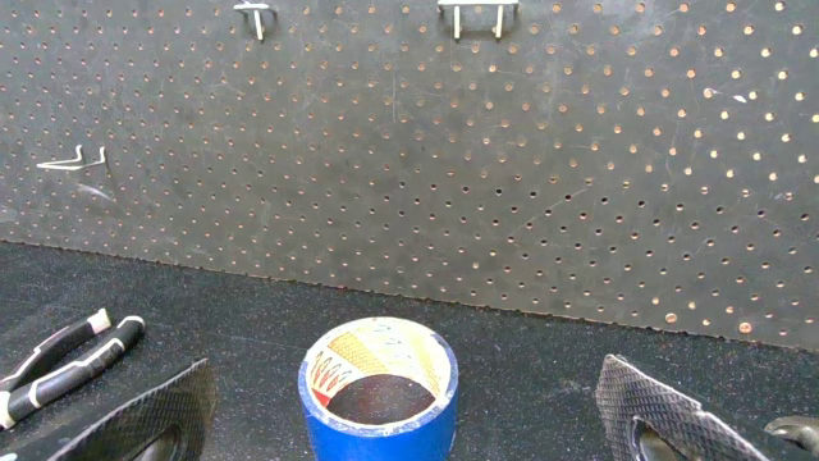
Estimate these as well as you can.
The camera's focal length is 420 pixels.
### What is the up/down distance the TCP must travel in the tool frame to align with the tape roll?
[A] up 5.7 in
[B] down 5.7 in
B

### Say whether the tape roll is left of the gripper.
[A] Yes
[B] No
A

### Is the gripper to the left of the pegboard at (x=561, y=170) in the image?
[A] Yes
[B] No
A

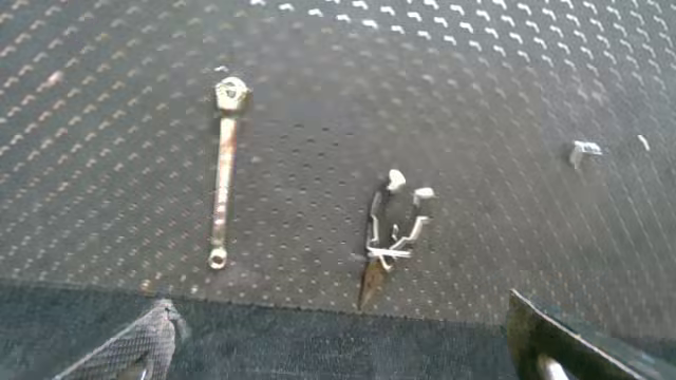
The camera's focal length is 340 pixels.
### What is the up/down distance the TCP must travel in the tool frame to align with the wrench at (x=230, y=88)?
Up 0.7 in

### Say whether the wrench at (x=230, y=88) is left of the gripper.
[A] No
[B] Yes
B

